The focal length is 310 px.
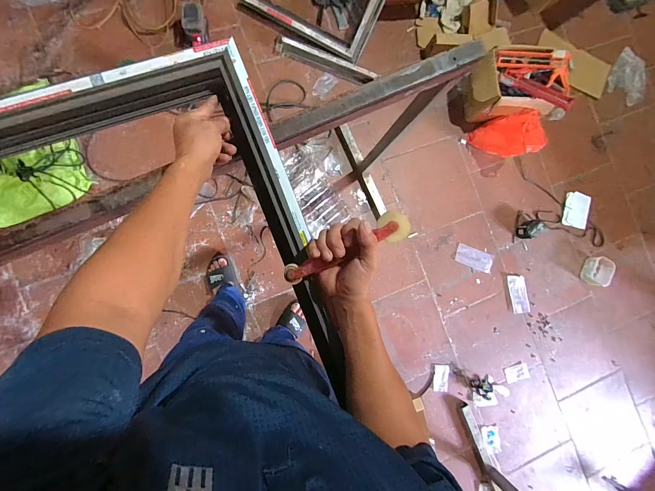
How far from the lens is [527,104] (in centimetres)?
128.8

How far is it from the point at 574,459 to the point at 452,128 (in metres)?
1.781

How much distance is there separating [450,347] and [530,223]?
708mm

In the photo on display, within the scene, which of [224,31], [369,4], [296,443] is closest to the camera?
[296,443]

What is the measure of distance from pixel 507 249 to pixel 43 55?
7.206 ft

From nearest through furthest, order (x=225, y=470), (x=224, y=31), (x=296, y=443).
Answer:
(x=225, y=470), (x=296, y=443), (x=224, y=31)

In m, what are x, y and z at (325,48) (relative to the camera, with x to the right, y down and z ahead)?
(-0.010, -0.883, 1.378)

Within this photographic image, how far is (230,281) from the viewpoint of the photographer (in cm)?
128.0

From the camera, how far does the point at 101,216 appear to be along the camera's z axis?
0.498 meters

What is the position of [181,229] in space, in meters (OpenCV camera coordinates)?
(-0.181, -0.020, 0.380)

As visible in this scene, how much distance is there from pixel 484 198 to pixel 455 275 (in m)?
0.406

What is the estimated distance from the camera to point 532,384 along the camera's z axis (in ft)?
4.957

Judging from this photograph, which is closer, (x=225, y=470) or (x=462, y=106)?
(x=225, y=470)

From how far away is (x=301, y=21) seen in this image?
1.353 m

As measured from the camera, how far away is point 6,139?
462 mm

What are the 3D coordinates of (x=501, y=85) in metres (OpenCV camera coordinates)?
(0.729, -0.669, 1.285)

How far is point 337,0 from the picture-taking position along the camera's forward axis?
1412 millimetres

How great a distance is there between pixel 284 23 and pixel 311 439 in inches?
62.01

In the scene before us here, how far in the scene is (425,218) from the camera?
1458 mm

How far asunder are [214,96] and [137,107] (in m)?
0.125

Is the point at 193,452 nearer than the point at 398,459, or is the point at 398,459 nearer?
the point at 193,452

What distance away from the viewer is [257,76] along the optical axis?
4.560 feet

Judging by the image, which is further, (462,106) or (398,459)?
(462,106)
